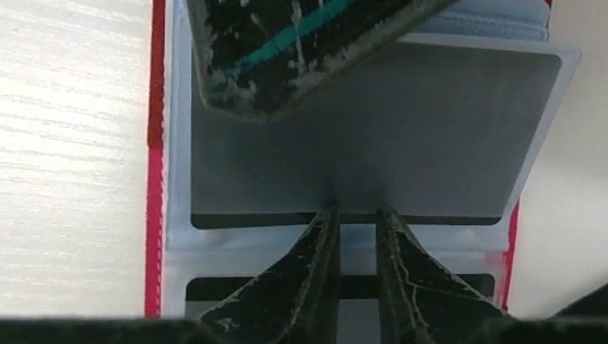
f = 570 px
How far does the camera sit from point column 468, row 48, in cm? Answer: Roughly 13 cm.
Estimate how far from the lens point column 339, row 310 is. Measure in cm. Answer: About 15 cm.
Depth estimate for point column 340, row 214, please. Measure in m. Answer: 0.15 m or so.
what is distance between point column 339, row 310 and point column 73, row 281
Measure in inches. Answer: Estimated: 3 in.
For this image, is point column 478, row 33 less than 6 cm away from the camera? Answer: No.
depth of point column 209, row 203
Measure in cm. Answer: About 14 cm from the camera.
